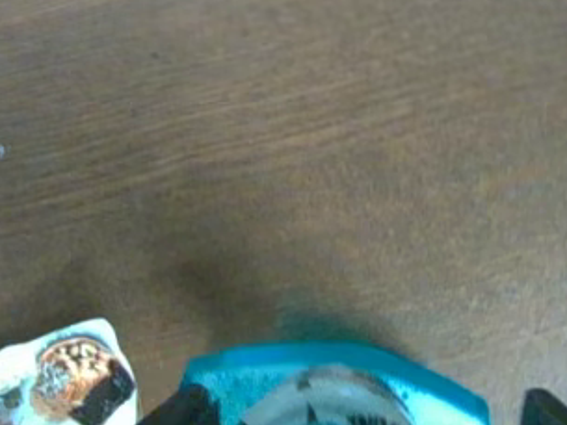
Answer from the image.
Q1. Estimate the camera's range to the point at x=151, y=333. Measure in cm.
A1. Looking through the camera, the point at x=151, y=333 is about 26.9 cm away.

Q2. Measure the point at x=519, y=353 to the point at x=415, y=138, straight line. Measure in cm.
A2. The straight-line distance between the point at x=519, y=353 and the point at x=415, y=138 is 10.5 cm.

Q3. Camera-to-point at x=38, y=8 range (cm)?
A3. The point at x=38, y=8 has a depth from the camera of 30.7 cm.

Q4. How far is the point at x=357, y=249 located from the point at x=504, y=366 (cm)?
A4. Measured in 3D, the distance from the point at x=357, y=249 to the point at x=504, y=366 is 8.0 cm.

Q5. What's the camera depth reading for the point at x=357, y=249 (cm)?
A5. From the lens, the point at x=357, y=249 is about 26.4 cm away.

